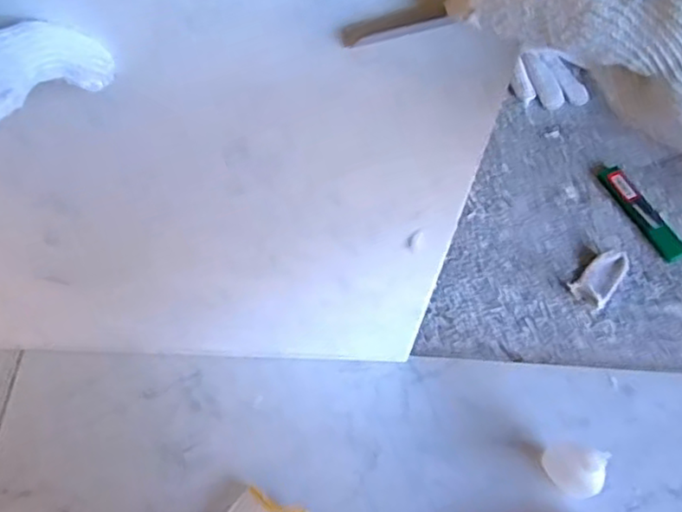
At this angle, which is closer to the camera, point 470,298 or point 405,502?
point 405,502

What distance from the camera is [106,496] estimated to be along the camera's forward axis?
54.9 centimetres

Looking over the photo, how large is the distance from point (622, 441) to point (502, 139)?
1.066ft

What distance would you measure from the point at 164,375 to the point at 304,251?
8.89 inches

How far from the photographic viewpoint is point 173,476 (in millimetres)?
557

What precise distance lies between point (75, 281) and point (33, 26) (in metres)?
0.24

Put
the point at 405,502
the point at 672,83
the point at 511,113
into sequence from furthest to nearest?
1. the point at 511,113
2. the point at 405,502
3. the point at 672,83

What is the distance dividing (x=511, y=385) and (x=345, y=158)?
0.33m

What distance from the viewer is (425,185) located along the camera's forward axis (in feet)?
1.24

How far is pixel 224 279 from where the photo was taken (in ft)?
1.55

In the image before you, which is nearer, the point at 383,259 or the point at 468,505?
the point at 383,259

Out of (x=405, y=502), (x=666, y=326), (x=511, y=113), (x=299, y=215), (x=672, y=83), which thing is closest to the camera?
(x=672, y=83)

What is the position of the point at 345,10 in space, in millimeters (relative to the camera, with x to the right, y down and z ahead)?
(2, -102, 265)

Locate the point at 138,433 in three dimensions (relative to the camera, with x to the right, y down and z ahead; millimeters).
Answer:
(-168, 146, 570)

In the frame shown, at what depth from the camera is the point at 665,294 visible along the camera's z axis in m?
0.65

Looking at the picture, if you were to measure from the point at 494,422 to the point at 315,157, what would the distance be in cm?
33.6

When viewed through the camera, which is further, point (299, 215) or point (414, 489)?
point (414, 489)

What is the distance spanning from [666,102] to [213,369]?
17.84 inches

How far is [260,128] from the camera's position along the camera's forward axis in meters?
0.34

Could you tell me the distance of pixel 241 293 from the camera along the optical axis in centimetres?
48.7

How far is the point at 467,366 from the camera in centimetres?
61.4

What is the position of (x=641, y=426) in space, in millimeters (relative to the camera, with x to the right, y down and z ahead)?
(259, 145, 582)

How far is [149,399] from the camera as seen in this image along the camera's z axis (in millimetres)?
583
